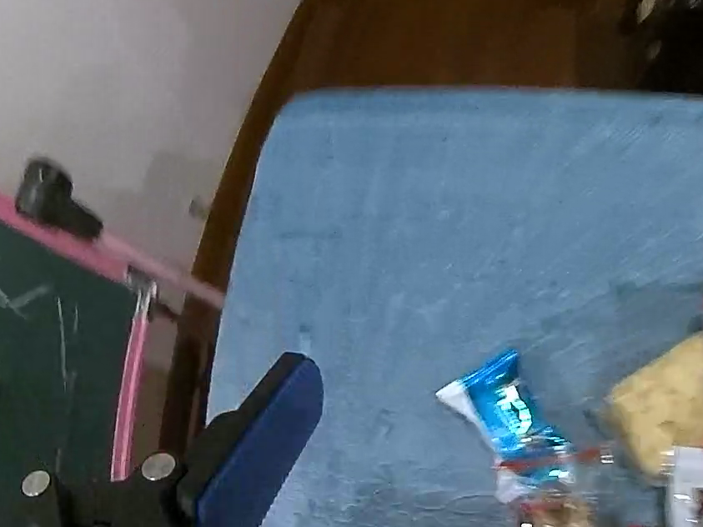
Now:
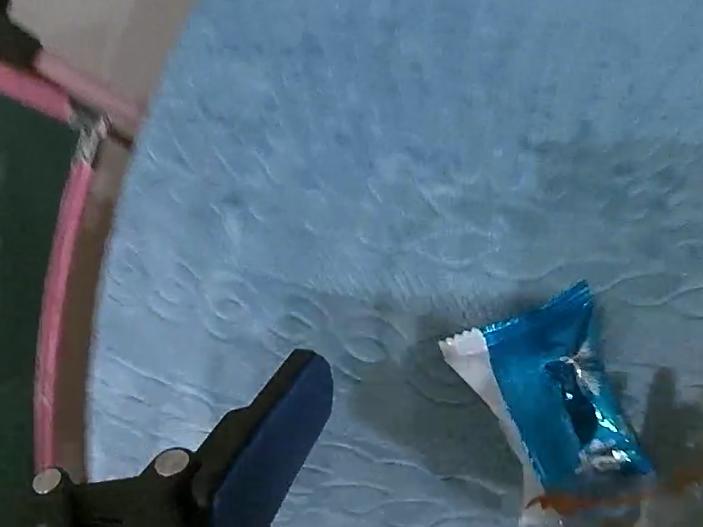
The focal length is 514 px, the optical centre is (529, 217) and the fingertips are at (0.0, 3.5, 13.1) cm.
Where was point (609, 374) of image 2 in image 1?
[534, 399]
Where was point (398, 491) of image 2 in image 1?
[423, 486]
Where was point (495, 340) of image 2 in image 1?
[469, 384]
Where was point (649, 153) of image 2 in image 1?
[546, 269]
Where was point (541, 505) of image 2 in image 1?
[504, 468]
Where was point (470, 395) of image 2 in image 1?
[459, 418]
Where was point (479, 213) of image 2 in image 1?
[450, 320]
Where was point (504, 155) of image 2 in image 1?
[461, 286]
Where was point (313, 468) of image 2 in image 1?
[368, 481]
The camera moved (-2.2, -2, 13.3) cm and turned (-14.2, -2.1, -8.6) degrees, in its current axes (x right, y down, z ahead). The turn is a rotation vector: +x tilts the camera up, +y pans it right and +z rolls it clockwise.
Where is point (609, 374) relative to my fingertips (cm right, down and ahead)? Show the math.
Same point in image 1: (534, 399)
Lens distortion: small
Without the rotation = (534, 399) rotated by (14.2, 2.1, 8.6) degrees = (536, 265)
Disparity in y = 265 − 374 = -109 px
Pixels from centre = 265 − 217 = 48 px
Depth = (focal length × move down − pixels from centre × move ahead) ÷ disparity = (514 × (-2) − 48 × 13.3) ÷ (-109) = (-1028 − 638.4) ÷ (-109) = -1666.4 ÷ (-109) = 15.3 cm
Right of the camera ≈ 2.5 cm
Down from the camera ≈ 4.9 cm
From the fingertips = (right, down, depth) − fingertips = (2.5, 4.9, 15.3) − (0.0, 3.5, 13.1) = (2.5, 1.4, 2.2) cm
Between the fingers? no
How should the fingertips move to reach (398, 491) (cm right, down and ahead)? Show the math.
Same point in image 1: (423, 486)
Lens distortion: noticeable, but triangulation still works here
Without the rotation = (423, 486) rotated by (14.2, 2.1, 8.6) degrees = (424, 324)
Disparity in y = 324 − 491 = -167 px
Pixels from centre = 324 − 217 = 107 px
Depth = (focal length × move down − pixels from centre × move ahead) ÷ disparity = (514 × (-2) − 107 × 13.3) ÷ (-167) = (-1028 − 1423.1) ÷ (-167) = -2451.1 ÷ (-167) = 14.7 cm
Right of the camera ≈ -4.3 cm
Down from the camera ≈ 8.9 cm
From the fingertips = (right, down, depth) − fingertips = (-4.3, 8.9, 14.7) − (0.0, 3.5, 13.1) = (-4.3, 5.4, 1.6) cm
Between the fingers? no
